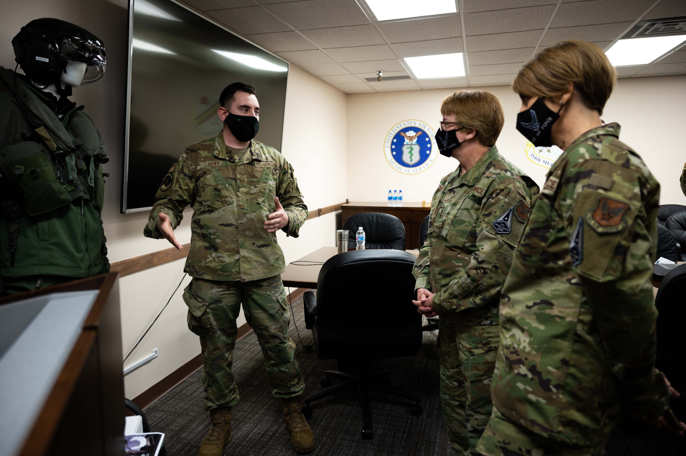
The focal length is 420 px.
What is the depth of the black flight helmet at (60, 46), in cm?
139.4
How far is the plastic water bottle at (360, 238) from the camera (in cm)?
304.5
